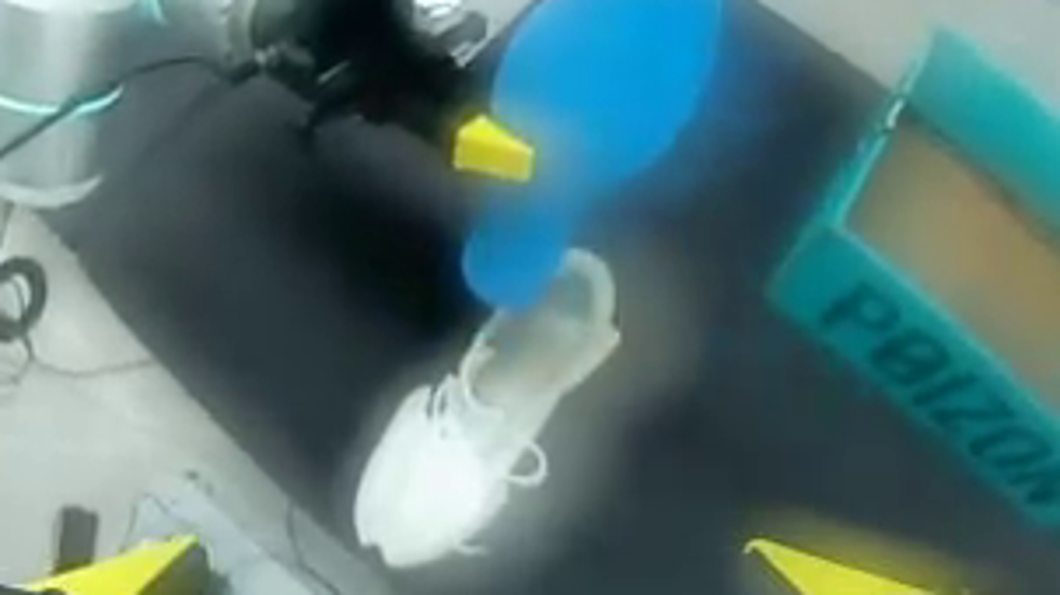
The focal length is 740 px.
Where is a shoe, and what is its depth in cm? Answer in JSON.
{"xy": [456, 449], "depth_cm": 51.9}
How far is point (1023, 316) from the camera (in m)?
0.627
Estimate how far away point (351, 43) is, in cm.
38.0
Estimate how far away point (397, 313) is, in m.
0.650
